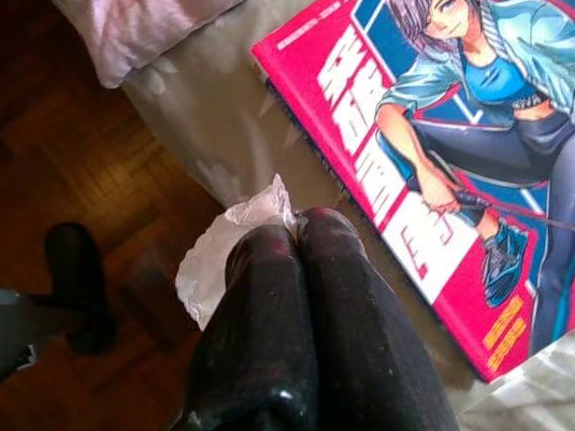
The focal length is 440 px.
<question>What is the distance between the camera and point (430, 26)? Report lengths in millimeters. A rough figure will do. Answer in JSON.</question>
<answer>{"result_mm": 205}</answer>
<question>Which of point (391, 66) and point (171, 216) is at the greater distance from the camera? Answer in JSON.</question>
<answer>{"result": "point (171, 216)"}</answer>
<question>From the camera's point of view, which is nearer: point (560, 274) or point (110, 375)? Answer in JSON.</question>
<answer>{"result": "point (560, 274)"}</answer>
<question>Along the viewing direction, how far away is point (214, 97)? Report lengths in millimeters. A rough figure will do. Answer in JSON.</question>
<answer>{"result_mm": 234}</answer>
<question>Depth estimate for point (461, 25), please. Report lengths in millimeters. A rough figure will do. Answer in JSON.</question>
<answer>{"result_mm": 205}</answer>
<question>What's the straight distance from point (171, 216) over to point (560, 274)? Report lengths in millimeters. A rough figure will do. Answer in JSON.</question>
<answer>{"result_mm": 550}</answer>
<question>How far would I have to move to get from point (214, 97) to point (391, 66) in a straight line? Report lengths in millimeters. A rough figure will do. Answer in JSON.</question>
<answer>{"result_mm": 95}</answer>
